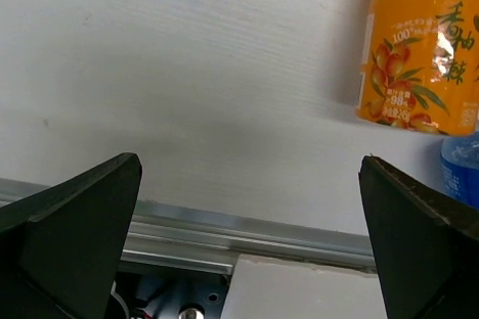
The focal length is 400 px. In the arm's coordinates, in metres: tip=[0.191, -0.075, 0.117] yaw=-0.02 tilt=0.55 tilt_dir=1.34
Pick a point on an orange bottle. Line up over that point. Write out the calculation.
Orange bottle: pixel (432, 6)
Going straight down, the gripper lands at: (234, 86)
Error right in the image ≈ 0.089 m
Error up in the image ≈ 0.052 m
Image right, in the arm's axes = (cos(yaw), sin(yaw)) = (cos(-0.02), sin(-0.02)) = (1.000, -0.020)
Image up, in the arm's axes = (-sin(yaw), cos(yaw)) = (0.020, 1.000)
Move = error right × image right + error up × image up = 0.089 × (1.000, -0.020) + 0.052 × (0.020, 1.000) = (0.090, 0.050) m
New position = tip + move = (0.191, -0.075) + (0.090, 0.050) = (0.281, -0.025) m
Length of the move = √(0.090² + 0.050²) = 0.103 m
Lined up to begin with (within 0.02 m)? 0.103 ≥ 0.02, so no
